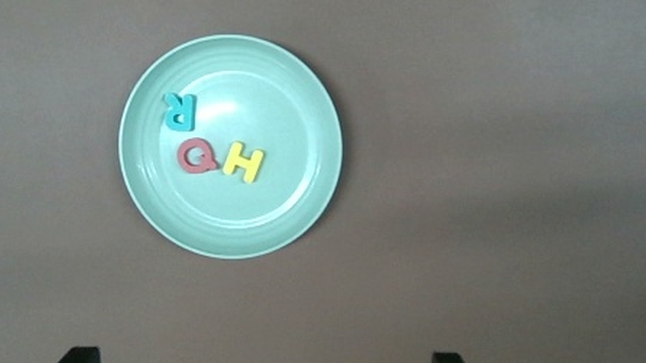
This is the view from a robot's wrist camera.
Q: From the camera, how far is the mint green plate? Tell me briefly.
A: Roughly 51.1 cm from the viewpoint.
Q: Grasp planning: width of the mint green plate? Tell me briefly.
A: Approximately 20.0 cm.
